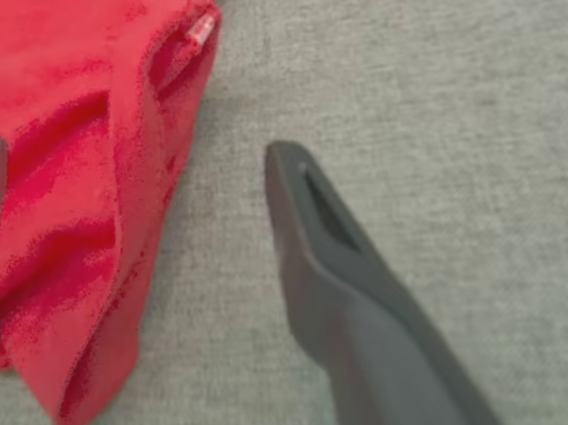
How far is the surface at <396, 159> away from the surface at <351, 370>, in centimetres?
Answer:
6.6 centimetres
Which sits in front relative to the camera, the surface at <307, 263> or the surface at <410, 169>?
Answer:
the surface at <307, 263>
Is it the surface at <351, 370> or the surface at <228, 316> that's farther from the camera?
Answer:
the surface at <228, 316>
